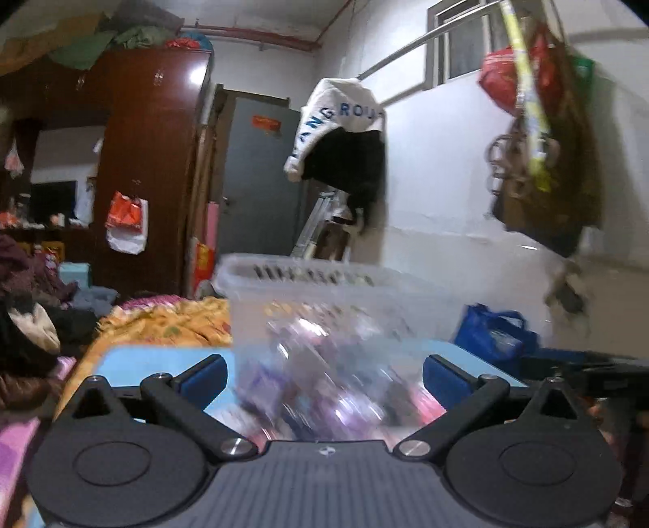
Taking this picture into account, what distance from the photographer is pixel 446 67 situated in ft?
3.56

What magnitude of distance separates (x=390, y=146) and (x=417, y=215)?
46.7cm

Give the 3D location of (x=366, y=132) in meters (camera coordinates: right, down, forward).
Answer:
(0.221, -0.811, 1.423)

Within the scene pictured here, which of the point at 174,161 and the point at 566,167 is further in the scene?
the point at 174,161

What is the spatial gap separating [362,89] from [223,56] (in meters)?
2.07

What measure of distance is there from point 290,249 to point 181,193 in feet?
3.88

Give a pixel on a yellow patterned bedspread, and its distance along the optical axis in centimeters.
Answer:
(170,321), 105.3 centimeters

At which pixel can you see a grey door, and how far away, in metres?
(260,171), 2.609 metres

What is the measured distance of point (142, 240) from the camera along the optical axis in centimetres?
203.2

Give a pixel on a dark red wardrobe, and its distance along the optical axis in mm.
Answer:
[154, 163], 1971 mm

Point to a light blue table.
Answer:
(162, 358)

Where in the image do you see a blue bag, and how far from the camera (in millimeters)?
[495, 333], 757 millimeters

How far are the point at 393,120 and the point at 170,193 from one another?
1.73 meters

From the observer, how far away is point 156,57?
167.9cm

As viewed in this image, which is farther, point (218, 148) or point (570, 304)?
point (218, 148)

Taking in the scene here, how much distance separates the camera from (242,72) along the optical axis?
2449 mm

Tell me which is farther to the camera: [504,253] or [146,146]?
[146,146]

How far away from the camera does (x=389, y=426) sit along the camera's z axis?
23.3 centimetres

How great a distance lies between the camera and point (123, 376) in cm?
28.5

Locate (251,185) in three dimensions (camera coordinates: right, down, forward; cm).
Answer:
(-66.8, -93.8, 261.4)

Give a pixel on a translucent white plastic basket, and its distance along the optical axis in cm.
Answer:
(308, 293), 28.2 cm

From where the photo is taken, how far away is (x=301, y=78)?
265.4 centimetres

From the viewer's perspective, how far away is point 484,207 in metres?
0.89
